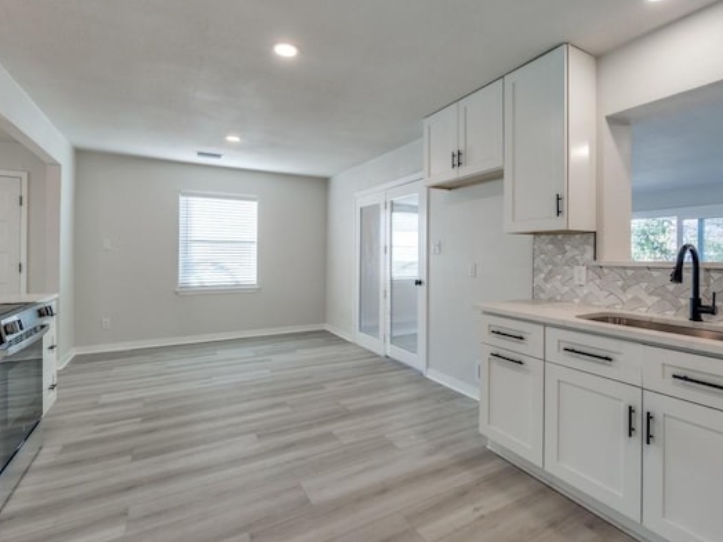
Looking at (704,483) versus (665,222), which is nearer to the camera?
(704,483)

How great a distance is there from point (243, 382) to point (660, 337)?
329 centimetres

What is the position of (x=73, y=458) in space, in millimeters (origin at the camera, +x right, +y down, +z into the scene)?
(-1752, 1135, 2344)

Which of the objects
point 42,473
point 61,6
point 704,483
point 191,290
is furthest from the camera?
point 191,290

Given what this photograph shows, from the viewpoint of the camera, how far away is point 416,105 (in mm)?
3025

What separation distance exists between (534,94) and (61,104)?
144 inches

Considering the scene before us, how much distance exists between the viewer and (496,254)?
307 cm

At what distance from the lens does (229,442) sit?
2.57 m

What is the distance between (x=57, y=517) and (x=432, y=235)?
3.29 meters

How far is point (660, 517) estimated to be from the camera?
157cm

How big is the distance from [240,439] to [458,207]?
2574mm

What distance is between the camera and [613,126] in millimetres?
2289

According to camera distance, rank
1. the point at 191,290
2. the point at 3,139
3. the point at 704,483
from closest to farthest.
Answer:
the point at 704,483, the point at 3,139, the point at 191,290

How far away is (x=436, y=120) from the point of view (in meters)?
3.11

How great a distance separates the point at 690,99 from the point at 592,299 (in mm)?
1207

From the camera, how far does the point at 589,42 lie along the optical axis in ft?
6.86

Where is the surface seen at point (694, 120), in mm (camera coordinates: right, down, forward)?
(2426, -1101, 2680)

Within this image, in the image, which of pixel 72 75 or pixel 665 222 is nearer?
pixel 72 75

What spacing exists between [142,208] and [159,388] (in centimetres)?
252

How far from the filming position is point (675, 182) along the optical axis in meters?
4.60

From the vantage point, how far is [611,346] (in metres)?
1.72

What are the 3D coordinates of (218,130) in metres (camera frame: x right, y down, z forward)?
(-1.43, -1.41, 3.69)

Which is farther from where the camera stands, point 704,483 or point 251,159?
point 251,159
